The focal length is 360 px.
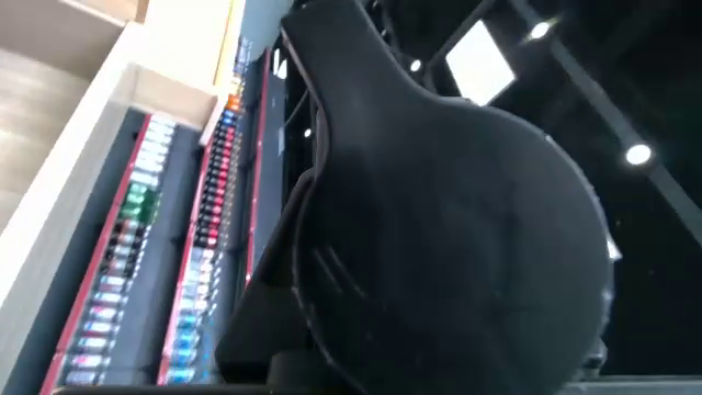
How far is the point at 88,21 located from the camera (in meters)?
0.63

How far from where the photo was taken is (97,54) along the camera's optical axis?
0.68m

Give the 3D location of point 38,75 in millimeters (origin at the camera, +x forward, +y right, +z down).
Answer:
(656, -572, -223)

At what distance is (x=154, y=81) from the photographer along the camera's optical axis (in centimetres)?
76.5

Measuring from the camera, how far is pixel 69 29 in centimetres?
63.6

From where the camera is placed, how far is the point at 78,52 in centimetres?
66.9

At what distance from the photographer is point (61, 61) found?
67.9 cm

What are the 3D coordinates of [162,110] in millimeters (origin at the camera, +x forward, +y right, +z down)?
(814, -424, -195)

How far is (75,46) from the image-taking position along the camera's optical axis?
660mm

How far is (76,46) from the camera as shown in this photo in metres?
0.66

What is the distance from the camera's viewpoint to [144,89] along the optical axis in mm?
775
